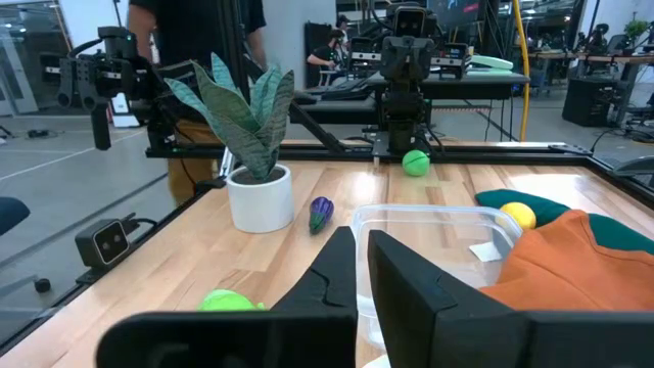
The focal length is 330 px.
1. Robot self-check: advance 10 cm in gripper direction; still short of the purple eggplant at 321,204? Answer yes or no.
yes
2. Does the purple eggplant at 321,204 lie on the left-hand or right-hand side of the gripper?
left
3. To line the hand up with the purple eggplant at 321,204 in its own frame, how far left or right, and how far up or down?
1.5 cm left, then 13.8 cm down
